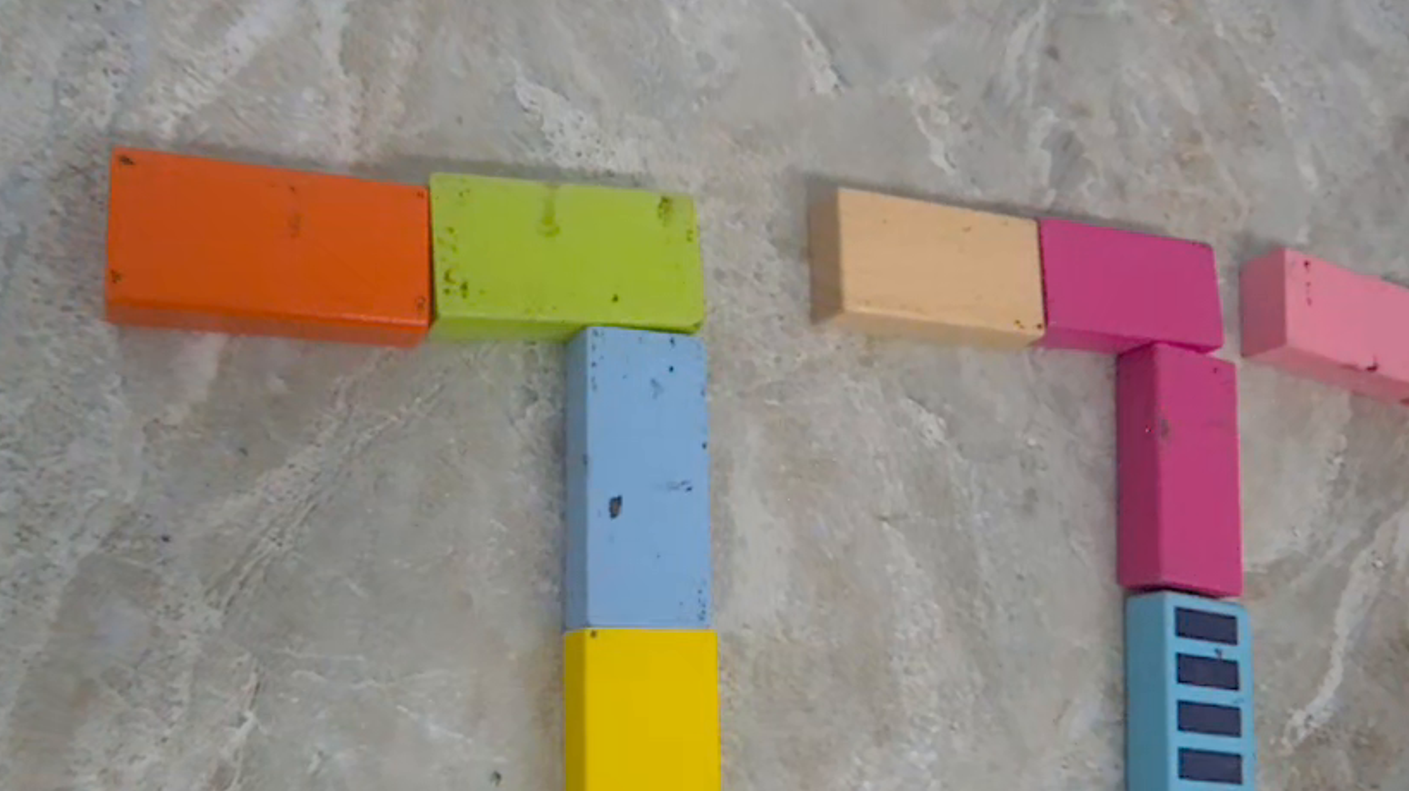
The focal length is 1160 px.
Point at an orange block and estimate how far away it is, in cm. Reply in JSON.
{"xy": [241, 250], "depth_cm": 22.4}
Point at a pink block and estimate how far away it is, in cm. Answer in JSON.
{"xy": [1182, 472], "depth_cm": 30.0}
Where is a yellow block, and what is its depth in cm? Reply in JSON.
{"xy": [642, 673], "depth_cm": 23.7}
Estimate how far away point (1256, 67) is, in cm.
36.1
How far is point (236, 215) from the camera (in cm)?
22.5
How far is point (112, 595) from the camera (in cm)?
22.0
